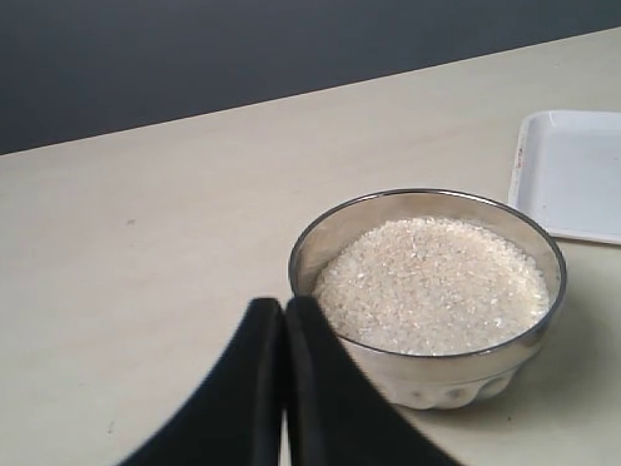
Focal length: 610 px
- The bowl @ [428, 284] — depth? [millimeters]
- 377 millimeters
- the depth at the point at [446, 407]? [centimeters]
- 32.0 centimeters
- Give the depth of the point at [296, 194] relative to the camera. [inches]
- 21.0 inches
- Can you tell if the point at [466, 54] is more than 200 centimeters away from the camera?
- no
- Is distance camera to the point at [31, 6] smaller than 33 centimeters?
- no
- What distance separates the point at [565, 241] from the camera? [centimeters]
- 45.1 centimeters
